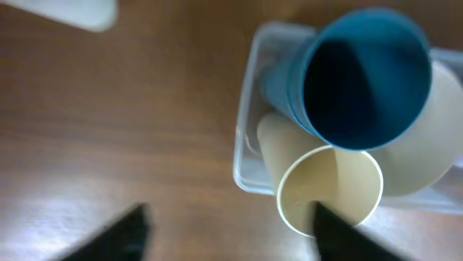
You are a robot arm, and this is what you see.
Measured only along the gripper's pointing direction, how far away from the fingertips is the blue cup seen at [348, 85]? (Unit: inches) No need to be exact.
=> 6 in
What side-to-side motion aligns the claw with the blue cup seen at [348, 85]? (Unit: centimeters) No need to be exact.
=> right 11 cm
